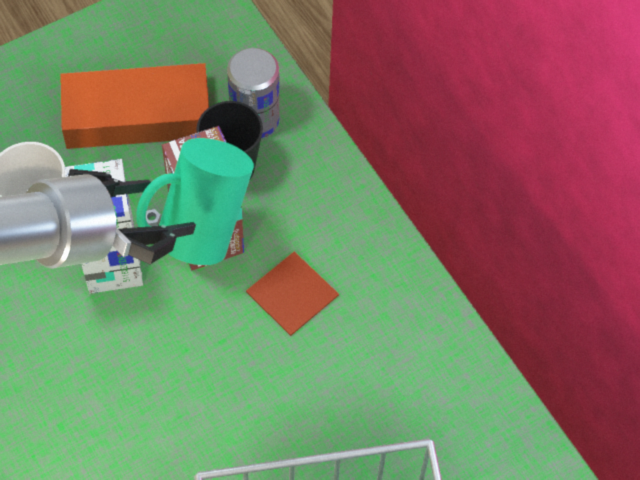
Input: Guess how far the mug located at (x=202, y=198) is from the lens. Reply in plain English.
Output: The camera's distance to the mug located at (x=202, y=198) comes out to 1.46 meters.
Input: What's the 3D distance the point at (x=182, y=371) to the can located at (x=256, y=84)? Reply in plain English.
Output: distance from the point at (x=182, y=371) to the can located at (x=256, y=84) is roughly 0.37 meters
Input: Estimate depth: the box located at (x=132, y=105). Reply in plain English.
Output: The distance between the lens and the box located at (x=132, y=105) is 1.92 meters.
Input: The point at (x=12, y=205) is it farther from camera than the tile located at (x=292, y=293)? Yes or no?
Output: No.
